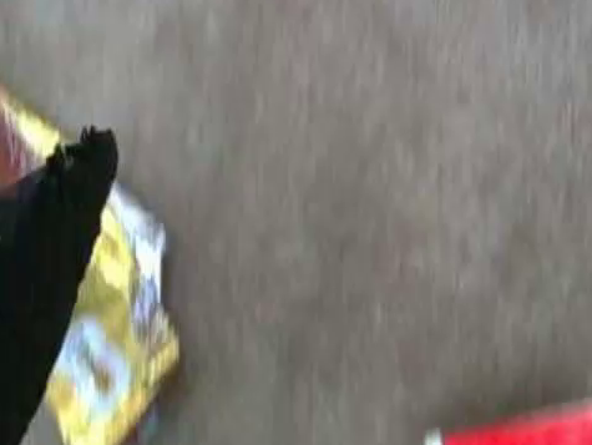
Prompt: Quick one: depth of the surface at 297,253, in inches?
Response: Somewhere near 10.9 inches.

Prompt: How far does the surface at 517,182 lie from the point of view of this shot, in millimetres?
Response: The depth is 276 millimetres.

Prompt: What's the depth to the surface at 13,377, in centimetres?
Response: 9.0 centimetres from the camera.

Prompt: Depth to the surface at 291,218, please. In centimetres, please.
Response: Maybe 28.1 centimetres.

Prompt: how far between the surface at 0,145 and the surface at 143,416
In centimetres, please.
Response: Around 12.1 centimetres.

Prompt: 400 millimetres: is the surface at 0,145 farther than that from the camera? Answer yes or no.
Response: No

